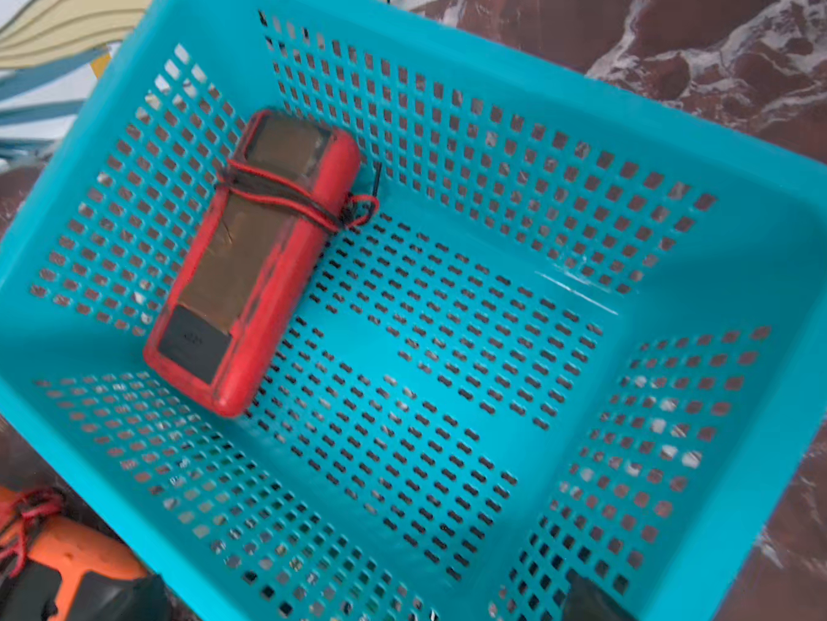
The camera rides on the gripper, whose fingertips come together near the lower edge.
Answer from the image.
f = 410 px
- how far in front of the tool tip is the basket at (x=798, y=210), along the approach
Report lengths in centimeters. Roughly is fine. Number only.
= 10
- If I wanted my jaws lined up with the basket, how far would I slide sideways (centimeters)? Roughly is fine. Number only. Positive means left.
= -16
- Which vertical way does the arm shift, in its camera's picture, to aim straight at the basket?
= up
